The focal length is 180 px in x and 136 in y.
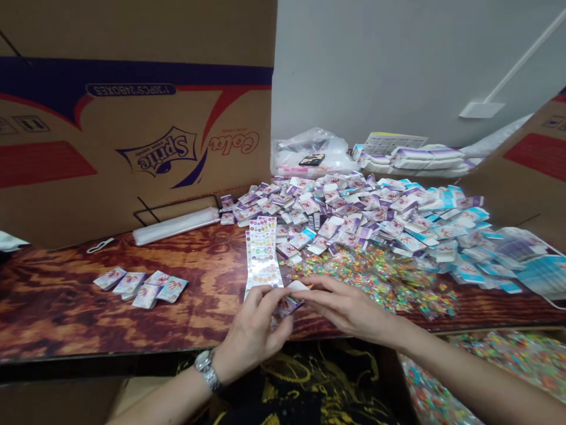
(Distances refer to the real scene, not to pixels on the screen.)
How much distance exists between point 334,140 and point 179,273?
0.956 metres

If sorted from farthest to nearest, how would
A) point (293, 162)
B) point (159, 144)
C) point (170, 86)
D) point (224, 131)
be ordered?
point (293, 162), point (224, 131), point (159, 144), point (170, 86)

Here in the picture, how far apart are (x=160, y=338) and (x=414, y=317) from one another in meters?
0.541

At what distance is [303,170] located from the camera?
2.305 ft

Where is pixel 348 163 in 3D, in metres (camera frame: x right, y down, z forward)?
(0.244, -0.247, 0.714)

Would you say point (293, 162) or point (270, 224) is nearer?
point (270, 224)

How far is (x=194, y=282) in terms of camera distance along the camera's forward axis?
0.446 metres

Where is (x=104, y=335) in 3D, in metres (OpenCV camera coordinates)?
(-0.356, 0.327, 0.348)

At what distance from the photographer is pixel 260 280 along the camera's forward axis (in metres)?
0.401

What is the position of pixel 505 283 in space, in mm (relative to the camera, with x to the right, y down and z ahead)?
(578, 246, 507)

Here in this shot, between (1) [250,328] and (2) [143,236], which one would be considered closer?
(1) [250,328]

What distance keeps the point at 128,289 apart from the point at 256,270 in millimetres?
291

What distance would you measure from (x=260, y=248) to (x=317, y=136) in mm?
741

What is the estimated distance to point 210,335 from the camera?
364 millimetres

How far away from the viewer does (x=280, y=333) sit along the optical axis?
0.802 ft

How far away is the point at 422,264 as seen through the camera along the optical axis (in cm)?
51.5

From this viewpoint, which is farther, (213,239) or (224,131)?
(213,239)

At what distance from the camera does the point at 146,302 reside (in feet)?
1.271

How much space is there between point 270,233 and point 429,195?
1.624ft

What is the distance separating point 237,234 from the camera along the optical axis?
1.911ft

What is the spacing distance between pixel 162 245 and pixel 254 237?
0.286 metres

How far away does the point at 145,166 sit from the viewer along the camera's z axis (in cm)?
42.9

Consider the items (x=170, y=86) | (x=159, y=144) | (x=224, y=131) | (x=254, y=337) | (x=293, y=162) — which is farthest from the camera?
(x=293, y=162)
